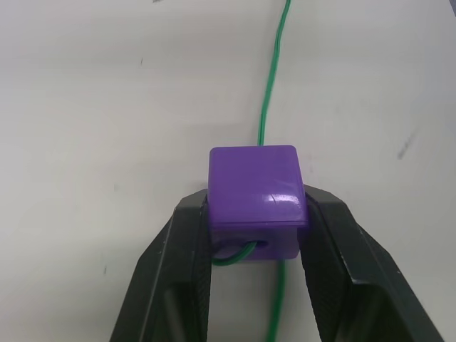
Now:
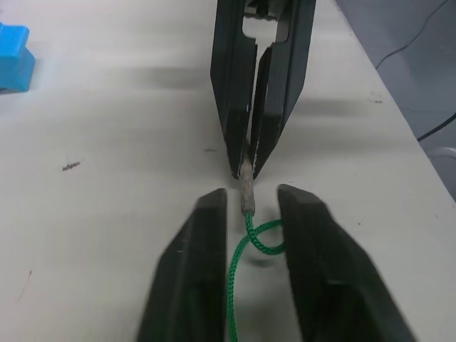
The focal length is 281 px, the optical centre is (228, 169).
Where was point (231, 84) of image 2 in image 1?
out of view
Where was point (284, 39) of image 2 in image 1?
out of view
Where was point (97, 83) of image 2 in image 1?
out of view
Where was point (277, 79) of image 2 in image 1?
out of view
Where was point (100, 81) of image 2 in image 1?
out of view
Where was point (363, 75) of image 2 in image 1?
out of view
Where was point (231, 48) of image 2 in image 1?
out of view
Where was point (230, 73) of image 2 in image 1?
out of view
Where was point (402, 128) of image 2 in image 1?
out of view
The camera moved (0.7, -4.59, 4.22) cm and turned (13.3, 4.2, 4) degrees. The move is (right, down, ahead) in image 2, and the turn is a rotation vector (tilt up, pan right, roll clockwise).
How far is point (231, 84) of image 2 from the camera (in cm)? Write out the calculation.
Same point in image 1: out of view, so can't triangulate
Estimated depth ≈ 9.8 cm
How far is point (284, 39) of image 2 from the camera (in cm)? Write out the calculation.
Same point in image 1: out of view, so can't triangulate
Estimated depth ≈ 10.1 cm
